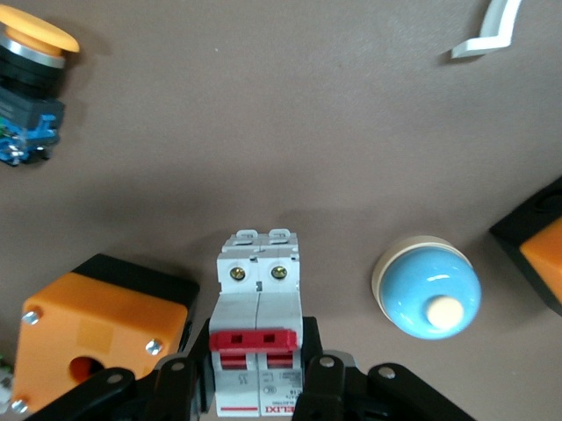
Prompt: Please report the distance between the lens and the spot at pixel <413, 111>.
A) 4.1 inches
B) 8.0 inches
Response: B) 8.0 inches

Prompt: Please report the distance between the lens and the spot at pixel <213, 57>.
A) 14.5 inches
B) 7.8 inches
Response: B) 7.8 inches

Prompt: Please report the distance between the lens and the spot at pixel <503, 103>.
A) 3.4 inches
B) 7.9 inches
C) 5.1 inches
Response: B) 7.9 inches

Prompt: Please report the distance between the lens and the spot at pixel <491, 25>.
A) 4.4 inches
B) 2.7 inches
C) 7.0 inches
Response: C) 7.0 inches

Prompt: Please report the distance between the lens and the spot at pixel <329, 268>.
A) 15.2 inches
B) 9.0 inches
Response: B) 9.0 inches

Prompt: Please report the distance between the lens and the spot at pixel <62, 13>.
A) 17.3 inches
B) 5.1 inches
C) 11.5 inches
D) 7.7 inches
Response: D) 7.7 inches

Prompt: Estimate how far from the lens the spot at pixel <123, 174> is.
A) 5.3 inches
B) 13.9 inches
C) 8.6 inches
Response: C) 8.6 inches

